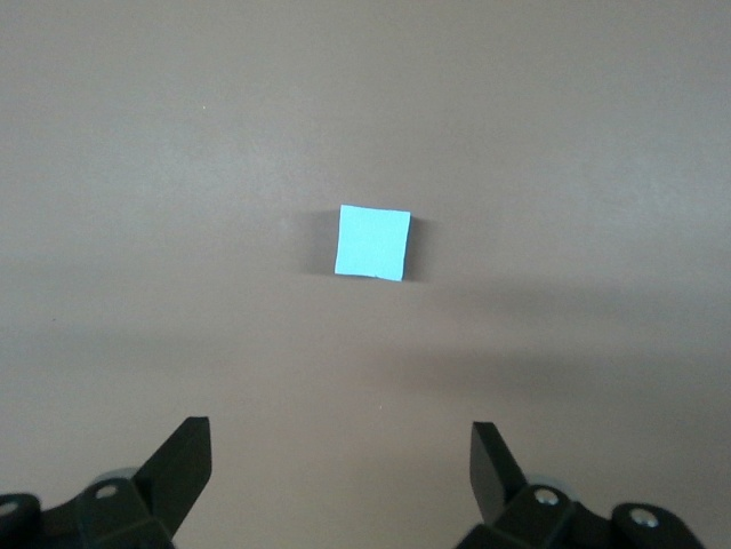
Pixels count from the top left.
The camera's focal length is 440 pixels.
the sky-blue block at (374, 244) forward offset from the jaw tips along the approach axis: 22 centimeters
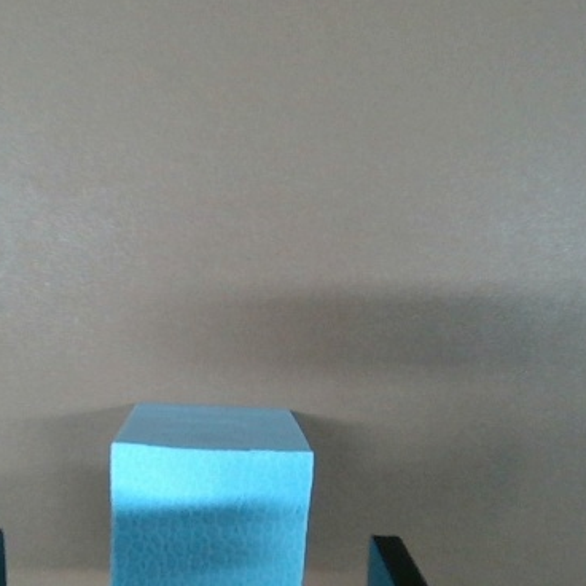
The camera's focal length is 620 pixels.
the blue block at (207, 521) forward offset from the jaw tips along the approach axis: 1 centimeter
